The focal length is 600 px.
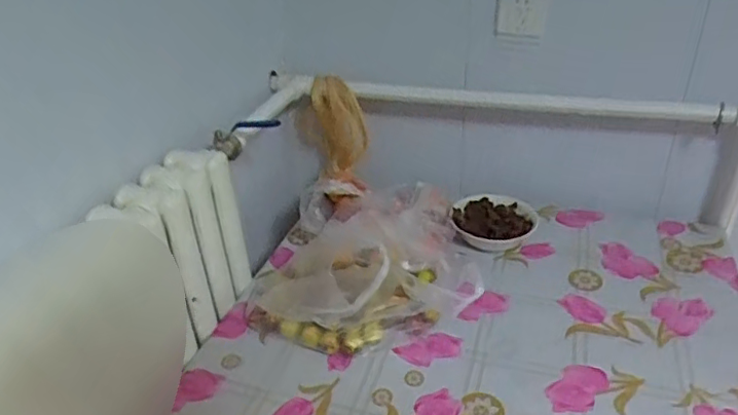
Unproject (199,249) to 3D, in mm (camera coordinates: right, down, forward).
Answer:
(-259, 64, 925)

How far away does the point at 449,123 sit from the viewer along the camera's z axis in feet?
4.320

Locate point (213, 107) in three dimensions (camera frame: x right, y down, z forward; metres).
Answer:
(-0.370, -0.238, 1.434)

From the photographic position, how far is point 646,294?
96.0 cm

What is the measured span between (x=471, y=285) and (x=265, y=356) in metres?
0.353

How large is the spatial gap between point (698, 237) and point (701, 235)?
0.016 metres

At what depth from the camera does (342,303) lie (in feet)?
2.756

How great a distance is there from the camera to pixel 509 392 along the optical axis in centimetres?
81.8

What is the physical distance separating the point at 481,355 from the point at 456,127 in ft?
2.004

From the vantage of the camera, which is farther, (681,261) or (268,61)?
(268,61)

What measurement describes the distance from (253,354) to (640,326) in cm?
58.3

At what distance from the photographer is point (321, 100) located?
50.55 inches

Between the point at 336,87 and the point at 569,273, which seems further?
the point at 336,87

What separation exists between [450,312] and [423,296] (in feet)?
0.171

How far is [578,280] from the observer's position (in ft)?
3.311

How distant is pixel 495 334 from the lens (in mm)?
900

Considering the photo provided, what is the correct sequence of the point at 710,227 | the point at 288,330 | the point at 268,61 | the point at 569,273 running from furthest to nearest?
the point at 268,61, the point at 710,227, the point at 569,273, the point at 288,330

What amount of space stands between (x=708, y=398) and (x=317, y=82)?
2.941 ft

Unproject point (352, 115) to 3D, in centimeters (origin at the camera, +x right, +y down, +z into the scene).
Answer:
(-3.6, -19.8, 129.9)

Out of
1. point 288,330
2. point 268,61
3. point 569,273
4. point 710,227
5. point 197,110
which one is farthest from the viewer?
point 197,110

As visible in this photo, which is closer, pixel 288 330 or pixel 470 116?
pixel 288 330

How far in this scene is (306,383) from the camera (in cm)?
85.2

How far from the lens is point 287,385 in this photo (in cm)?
85.8
